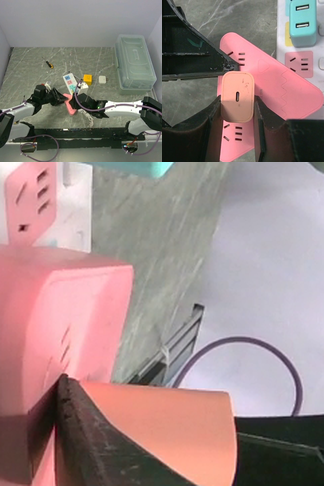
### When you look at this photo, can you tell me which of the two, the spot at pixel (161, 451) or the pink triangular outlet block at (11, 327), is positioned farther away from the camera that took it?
The spot at pixel (161, 451).

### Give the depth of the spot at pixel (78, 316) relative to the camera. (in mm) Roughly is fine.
About 140 mm.

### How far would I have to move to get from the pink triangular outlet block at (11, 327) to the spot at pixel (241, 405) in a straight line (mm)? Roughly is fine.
About 774 mm.

